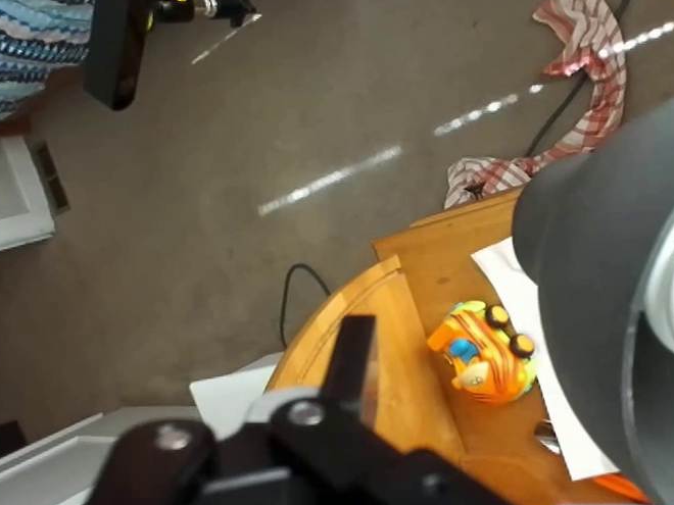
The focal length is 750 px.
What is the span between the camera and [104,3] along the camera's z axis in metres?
0.654

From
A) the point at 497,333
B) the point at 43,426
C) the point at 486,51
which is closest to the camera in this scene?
the point at 497,333

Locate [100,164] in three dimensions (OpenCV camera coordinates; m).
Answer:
(-0.861, -0.323, 2.907)

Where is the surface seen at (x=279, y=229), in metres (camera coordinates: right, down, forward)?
(-0.169, -0.071, 2.312)

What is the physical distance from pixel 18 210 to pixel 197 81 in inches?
47.40

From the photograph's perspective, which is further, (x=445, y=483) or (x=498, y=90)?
(x=498, y=90)

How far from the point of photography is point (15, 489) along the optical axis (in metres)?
2.493

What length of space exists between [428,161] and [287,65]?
0.527 m

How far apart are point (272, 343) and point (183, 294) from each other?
45.0 cm

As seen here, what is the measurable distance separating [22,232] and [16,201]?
4.93 inches

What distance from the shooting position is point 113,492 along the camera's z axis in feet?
0.329

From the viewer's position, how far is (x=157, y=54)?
2496mm

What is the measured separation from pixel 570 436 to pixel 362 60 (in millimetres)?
1328

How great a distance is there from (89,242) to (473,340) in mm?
2544

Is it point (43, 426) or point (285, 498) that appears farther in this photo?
point (43, 426)

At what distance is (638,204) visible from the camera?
0.162 m

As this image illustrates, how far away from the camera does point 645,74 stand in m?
1.408

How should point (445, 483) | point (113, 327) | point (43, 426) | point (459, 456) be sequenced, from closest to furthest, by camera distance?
point (445, 483) → point (459, 456) → point (113, 327) → point (43, 426)

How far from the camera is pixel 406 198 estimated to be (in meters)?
1.931

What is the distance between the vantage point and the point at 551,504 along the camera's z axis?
85.6cm

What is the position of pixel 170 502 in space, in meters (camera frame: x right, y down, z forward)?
(-0.021, 0.032, 0.098)

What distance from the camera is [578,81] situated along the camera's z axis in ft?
4.973

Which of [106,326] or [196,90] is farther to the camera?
[106,326]
